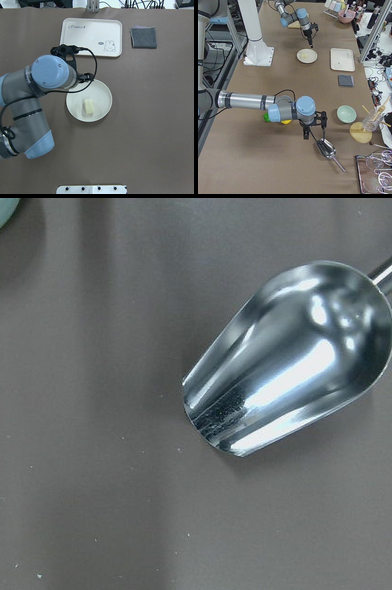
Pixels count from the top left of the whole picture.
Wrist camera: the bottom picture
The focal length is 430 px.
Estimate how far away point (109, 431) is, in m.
0.333
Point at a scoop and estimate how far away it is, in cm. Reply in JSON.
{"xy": [294, 355], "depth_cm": 30.2}
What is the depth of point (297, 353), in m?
0.301
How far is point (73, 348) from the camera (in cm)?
34.1
